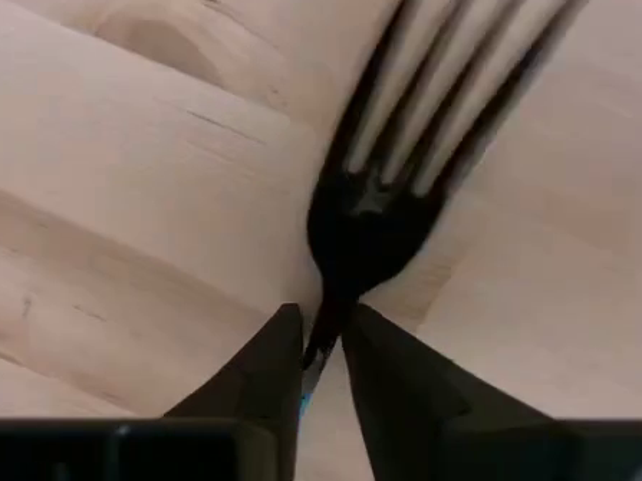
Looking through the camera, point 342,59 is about 0.068 m away.
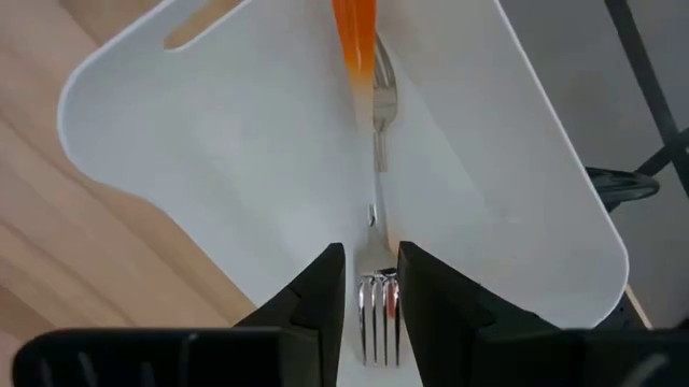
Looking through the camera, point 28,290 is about 0.175 m away.
